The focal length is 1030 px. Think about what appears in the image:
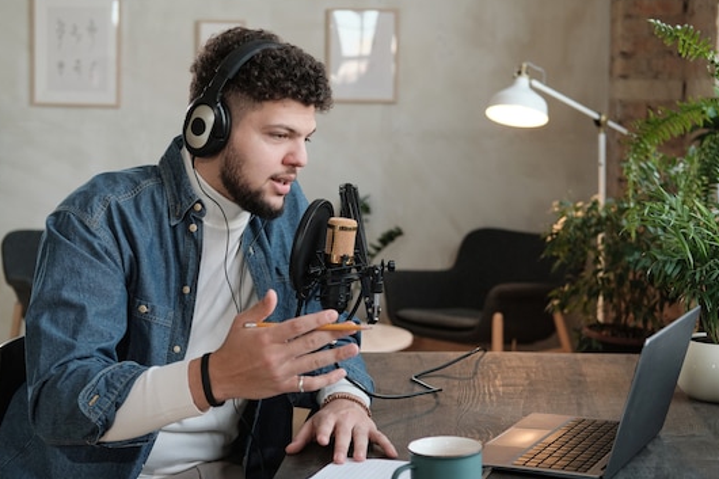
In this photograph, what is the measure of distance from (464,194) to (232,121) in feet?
12.2

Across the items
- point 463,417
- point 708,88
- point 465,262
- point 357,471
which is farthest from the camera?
point 465,262

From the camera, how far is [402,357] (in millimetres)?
2121

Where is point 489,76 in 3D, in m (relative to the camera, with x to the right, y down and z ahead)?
(0.67, -0.84, 5.31)

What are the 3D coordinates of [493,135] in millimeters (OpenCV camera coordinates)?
(691, -540, 5332)

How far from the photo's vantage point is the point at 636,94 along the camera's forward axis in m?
4.79

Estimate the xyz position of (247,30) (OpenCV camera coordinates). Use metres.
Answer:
(-0.20, -0.37, 1.80)

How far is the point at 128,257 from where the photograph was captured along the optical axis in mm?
1642

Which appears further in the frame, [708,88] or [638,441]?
[708,88]

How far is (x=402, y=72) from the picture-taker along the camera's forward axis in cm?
531

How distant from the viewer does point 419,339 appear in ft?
17.3

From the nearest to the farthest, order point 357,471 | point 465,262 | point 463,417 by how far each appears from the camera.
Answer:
point 357,471
point 463,417
point 465,262

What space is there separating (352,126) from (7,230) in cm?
191

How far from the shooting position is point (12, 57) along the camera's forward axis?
538 cm

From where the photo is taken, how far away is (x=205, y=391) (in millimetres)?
1371

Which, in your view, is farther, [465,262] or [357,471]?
[465,262]

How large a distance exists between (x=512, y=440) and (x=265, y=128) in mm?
649

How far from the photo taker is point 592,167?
5319 mm

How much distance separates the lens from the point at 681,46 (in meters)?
2.53

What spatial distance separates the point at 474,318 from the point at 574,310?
850 millimetres

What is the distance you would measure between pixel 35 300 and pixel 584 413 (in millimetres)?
893

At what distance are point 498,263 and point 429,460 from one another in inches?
158

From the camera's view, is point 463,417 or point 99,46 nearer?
point 463,417
